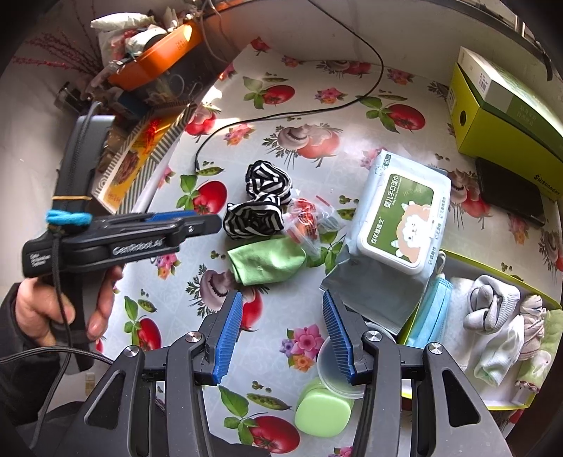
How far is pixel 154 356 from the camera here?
0.218 ft

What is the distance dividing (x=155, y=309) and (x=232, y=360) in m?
0.158

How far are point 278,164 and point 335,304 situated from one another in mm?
249

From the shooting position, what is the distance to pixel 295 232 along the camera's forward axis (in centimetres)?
22.8

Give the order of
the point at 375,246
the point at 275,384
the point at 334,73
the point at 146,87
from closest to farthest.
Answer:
the point at 375,246
the point at 275,384
the point at 334,73
the point at 146,87

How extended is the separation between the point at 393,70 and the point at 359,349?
0.499m

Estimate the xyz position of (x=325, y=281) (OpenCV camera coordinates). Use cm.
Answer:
(4.3, 4.2, 20.7)

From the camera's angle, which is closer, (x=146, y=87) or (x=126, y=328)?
(x=126, y=328)

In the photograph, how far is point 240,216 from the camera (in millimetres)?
257

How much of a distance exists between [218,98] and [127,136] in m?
0.364

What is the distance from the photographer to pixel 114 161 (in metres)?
0.475

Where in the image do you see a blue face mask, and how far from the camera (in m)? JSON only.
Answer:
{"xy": [433, 309], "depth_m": 0.160}

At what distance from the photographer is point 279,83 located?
1.227 feet

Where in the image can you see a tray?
[493,263]

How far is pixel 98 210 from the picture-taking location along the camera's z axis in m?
0.459

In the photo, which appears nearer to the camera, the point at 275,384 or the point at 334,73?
the point at 275,384

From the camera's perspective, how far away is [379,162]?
201 millimetres

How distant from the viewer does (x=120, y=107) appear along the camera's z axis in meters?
0.433

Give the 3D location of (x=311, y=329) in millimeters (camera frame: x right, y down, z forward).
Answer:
(34, 102, 226)
